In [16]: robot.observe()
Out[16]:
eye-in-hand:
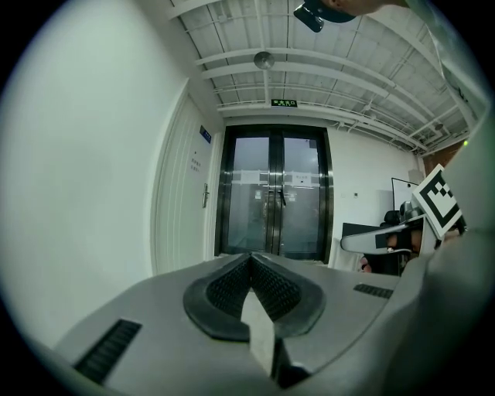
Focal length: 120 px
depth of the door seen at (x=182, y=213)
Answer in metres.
About 1.11m from the camera.
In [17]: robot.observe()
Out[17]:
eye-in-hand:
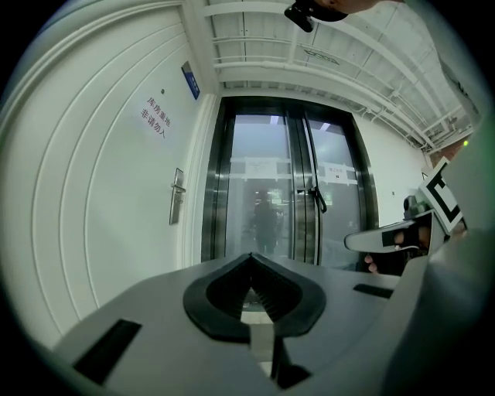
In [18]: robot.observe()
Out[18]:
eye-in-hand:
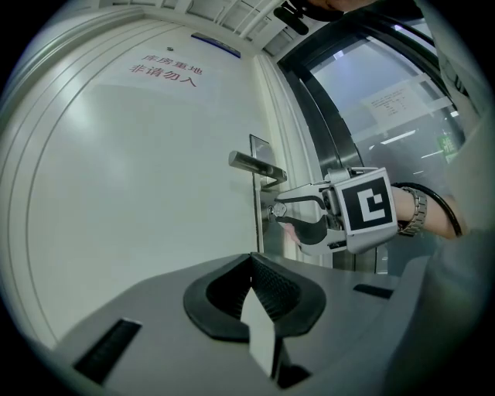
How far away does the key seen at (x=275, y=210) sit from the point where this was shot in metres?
0.24m, roughly.
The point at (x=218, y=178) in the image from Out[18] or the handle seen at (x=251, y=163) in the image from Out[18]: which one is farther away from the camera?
That would be the point at (x=218, y=178) in the image from Out[18].
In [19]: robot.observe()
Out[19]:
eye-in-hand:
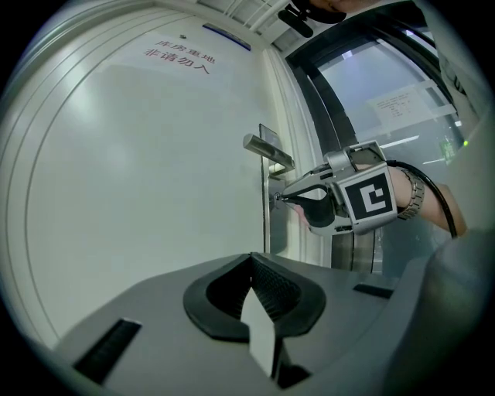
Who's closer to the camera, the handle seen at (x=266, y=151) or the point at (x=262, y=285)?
The point at (x=262, y=285) is nearer.
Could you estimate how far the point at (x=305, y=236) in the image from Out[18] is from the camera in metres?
Its depth is about 0.14m.
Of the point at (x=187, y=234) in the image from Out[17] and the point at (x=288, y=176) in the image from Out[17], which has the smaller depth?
The closer one is the point at (x=187, y=234) in the image from Out[17].
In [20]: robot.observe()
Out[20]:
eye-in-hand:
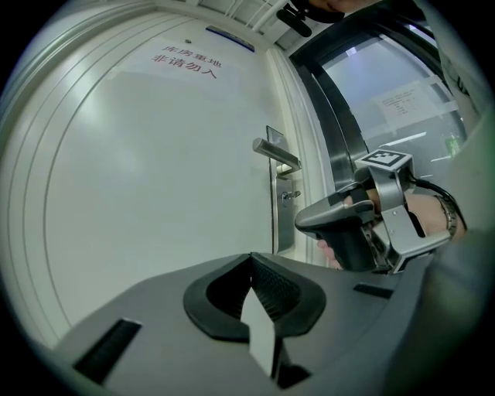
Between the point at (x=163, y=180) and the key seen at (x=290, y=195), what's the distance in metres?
0.27m or so.
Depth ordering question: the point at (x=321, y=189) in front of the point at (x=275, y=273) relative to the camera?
Nope.
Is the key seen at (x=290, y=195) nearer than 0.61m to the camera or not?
Yep.
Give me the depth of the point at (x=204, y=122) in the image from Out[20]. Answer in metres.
I'd estimate 0.20m.
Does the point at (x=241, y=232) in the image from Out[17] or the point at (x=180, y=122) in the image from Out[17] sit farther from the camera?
The farther one is the point at (x=241, y=232) in the image from Out[17].
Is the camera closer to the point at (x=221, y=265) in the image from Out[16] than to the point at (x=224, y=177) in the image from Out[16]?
Yep.
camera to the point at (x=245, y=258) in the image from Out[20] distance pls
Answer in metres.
Estimated at 0.09m.
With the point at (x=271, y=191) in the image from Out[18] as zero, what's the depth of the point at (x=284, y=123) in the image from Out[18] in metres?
by 0.08m
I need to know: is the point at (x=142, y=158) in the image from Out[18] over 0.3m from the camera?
Nope.
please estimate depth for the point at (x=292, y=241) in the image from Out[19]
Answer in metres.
Its depth is about 0.27m.
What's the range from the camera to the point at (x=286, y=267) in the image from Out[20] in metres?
0.08m from the camera.
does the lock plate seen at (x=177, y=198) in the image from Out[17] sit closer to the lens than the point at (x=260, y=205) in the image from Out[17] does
Yep.
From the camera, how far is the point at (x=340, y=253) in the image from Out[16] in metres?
The depth is 1.51m.
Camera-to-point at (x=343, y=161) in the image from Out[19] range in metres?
Roughly 0.13m from the viewpoint.
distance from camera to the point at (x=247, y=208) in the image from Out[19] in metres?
Somewhere near 0.22m.
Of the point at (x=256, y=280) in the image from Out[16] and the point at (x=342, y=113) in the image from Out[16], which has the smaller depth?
Going with the point at (x=256, y=280) in the image from Out[16].
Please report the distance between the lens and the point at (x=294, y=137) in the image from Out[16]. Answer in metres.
Around 1.92m.
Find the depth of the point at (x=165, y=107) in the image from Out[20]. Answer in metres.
Somewhere near 0.15m.
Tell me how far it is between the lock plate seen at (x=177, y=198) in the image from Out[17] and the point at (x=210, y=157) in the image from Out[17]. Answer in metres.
Around 0.60m, point to point.
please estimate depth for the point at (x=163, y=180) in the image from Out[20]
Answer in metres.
About 0.15m.
